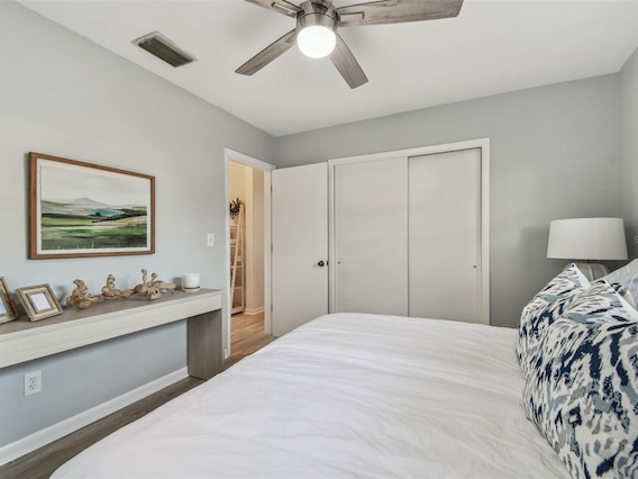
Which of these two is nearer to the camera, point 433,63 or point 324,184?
point 433,63

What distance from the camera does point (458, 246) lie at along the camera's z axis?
2.94 m

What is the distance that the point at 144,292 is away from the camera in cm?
209

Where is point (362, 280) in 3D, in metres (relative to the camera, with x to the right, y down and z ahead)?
(0.48, 0.45, 3.35)

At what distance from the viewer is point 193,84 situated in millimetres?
2530

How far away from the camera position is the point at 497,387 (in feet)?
3.46

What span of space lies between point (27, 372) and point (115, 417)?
615 millimetres

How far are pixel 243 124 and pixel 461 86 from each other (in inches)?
84.6

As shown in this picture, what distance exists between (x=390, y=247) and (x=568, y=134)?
177cm

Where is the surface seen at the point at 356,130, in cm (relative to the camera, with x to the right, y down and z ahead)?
(42, -121, 341)

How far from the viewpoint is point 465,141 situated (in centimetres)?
288

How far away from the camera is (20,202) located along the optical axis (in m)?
1.64

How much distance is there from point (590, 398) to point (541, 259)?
2415 millimetres

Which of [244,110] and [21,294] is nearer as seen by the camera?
[21,294]

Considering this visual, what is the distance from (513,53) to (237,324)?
13.6 feet

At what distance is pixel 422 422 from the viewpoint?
0.85 metres

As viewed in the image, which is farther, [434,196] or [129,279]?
[434,196]

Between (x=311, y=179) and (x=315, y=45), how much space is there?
6.59ft

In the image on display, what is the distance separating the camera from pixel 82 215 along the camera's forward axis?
1.91m

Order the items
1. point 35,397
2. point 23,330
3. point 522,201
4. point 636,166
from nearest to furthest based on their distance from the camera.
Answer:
point 23,330, point 35,397, point 636,166, point 522,201

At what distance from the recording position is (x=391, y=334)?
1630 mm

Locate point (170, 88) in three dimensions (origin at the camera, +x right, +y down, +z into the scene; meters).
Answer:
(-1.23, -1.25, 2.48)

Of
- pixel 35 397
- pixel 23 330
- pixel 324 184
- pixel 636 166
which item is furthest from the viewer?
pixel 324 184
